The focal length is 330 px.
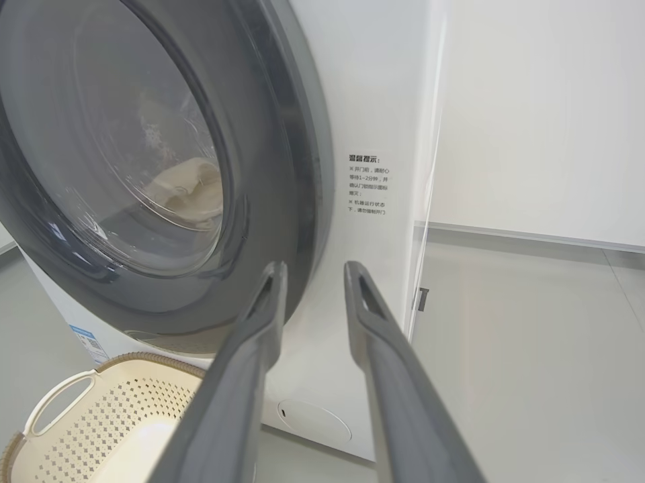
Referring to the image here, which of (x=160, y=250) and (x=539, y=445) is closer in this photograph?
(x=160, y=250)

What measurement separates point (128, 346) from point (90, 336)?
10.3 centimetres

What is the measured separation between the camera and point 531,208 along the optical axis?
2.876 ft

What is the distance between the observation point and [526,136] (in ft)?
2.658

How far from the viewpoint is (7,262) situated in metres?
1.098

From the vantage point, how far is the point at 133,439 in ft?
1.709

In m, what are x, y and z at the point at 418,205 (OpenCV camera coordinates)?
(0.079, -0.029, 0.280)

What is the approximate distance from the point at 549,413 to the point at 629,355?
250 mm

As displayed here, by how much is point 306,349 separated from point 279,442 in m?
0.263

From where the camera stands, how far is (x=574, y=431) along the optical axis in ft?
1.724

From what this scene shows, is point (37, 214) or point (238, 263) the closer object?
point (238, 263)

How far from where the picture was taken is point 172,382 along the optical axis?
507 mm

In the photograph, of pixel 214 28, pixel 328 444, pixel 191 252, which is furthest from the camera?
pixel 328 444

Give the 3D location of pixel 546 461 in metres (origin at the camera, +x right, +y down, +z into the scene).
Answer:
(0.348, 0.340, 0.489)

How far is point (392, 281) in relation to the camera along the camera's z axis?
0.979 ft

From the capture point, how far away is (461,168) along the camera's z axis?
0.887 meters

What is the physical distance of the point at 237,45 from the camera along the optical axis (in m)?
0.216

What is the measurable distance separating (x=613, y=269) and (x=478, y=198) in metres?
0.416

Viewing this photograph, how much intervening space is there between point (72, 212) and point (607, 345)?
0.997 meters

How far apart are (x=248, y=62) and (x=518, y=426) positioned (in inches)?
25.86

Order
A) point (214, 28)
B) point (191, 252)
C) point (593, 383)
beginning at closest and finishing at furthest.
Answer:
point (214, 28)
point (191, 252)
point (593, 383)

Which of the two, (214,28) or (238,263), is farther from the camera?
(238,263)

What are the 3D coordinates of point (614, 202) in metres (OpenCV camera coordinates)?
(0.695, -0.093, 0.811)
